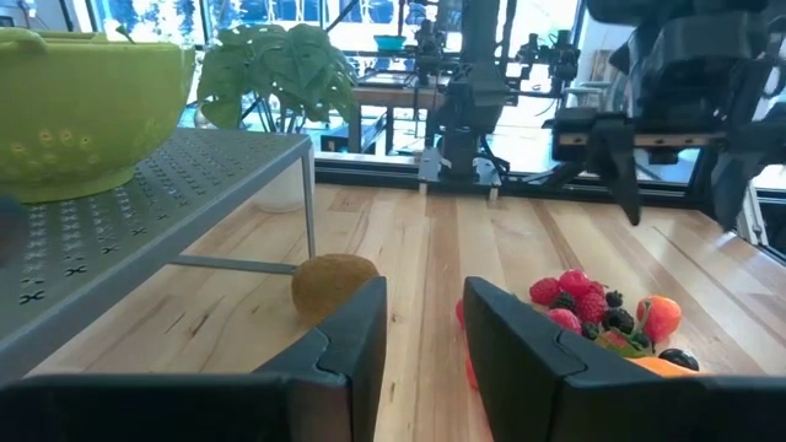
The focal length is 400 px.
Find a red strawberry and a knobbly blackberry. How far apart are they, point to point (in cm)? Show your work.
Red strawberry: at (591, 305), depth ≈ 33.5 cm
Knobbly blackberry: at (618, 319), depth ≈ 32.1 cm
Offset in the image plane ≈ 1.8 cm
Depth offset = 33.5 − 32.1 = 1.4 cm
Total distance = √(offset in the image plane² + depth offset²) = √(1.8² + 1.4²) = 2.3 cm
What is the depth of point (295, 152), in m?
0.310
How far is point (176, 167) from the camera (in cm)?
25.2
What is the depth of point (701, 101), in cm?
29.9
